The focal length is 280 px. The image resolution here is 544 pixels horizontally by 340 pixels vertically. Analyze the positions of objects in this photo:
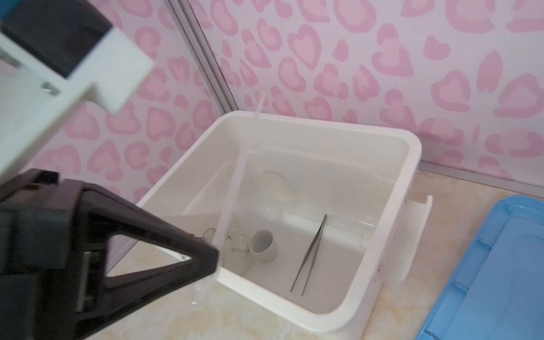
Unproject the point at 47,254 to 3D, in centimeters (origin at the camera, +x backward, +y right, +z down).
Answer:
(-11.0, -8.0, 2.9)

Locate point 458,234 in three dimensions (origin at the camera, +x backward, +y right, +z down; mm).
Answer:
(-383, 277, 89)

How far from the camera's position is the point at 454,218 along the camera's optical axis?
0.402m

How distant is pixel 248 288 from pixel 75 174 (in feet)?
1.690

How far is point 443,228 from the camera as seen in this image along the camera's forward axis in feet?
1.303

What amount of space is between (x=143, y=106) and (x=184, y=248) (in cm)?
58.4

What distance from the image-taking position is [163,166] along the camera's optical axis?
29.00 inches

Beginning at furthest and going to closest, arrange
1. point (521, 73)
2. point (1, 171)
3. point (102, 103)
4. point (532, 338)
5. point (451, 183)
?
point (451, 183) → point (521, 73) → point (532, 338) → point (102, 103) → point (1, 171)

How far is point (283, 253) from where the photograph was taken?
472 millimetres

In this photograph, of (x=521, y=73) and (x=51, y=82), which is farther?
(x=521, y=73)

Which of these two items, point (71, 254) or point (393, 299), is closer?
point (71, 254)

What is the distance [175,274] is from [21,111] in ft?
0.327

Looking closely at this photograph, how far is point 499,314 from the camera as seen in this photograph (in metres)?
0.294

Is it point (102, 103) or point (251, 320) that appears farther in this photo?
point (251, 320)

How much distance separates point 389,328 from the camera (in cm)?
33.4

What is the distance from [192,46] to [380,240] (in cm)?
63.8

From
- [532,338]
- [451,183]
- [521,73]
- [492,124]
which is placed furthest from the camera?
[451,183]

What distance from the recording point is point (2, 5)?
0.421 feet

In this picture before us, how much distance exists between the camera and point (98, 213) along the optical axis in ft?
0.448

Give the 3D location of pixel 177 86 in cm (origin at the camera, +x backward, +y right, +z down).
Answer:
(-72.4, -21.6, -18.0)

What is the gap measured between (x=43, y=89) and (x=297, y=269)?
38.0 cm

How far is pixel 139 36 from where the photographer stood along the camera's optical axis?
646 mm

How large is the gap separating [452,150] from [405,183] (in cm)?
27.3
